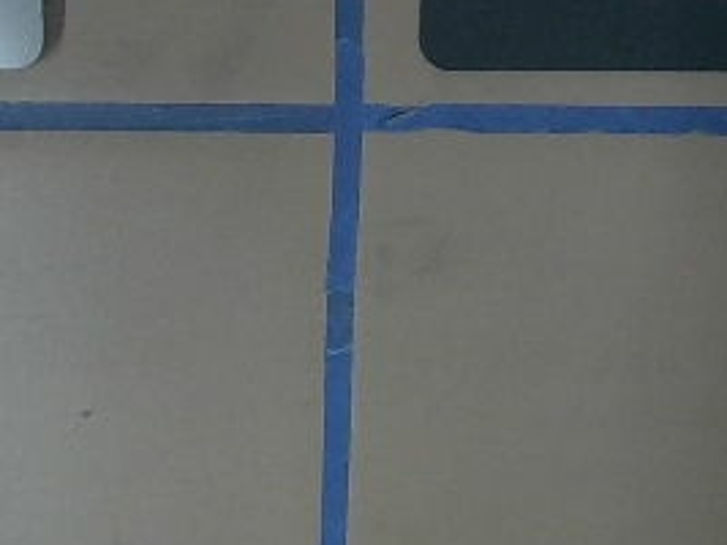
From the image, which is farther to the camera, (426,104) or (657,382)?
(657,382)

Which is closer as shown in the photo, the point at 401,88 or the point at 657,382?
the point at 401,88

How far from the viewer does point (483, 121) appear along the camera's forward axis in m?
0.457

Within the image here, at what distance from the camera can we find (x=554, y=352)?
476 millimetres

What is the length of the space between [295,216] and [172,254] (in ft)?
0.152

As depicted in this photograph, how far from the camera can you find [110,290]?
454 mm

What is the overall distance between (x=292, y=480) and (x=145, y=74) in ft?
0.524

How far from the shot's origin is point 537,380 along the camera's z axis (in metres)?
0.478

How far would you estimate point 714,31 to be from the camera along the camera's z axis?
459mm

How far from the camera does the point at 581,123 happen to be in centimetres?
46.0

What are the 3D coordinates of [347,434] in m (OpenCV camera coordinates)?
(-0.006, 0.061, 0.474)

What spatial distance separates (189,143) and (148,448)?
115 mm

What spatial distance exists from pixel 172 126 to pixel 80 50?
0.136 feet

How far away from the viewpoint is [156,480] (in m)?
0.470

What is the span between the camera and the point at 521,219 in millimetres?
465

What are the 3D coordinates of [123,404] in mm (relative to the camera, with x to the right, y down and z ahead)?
(-89, 49, 463)

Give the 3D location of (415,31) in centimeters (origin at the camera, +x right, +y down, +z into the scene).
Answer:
(1.7, -8.4, 44.8)

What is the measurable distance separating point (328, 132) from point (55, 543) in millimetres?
186

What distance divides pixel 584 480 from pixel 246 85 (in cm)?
19.5

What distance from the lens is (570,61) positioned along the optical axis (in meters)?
0.456
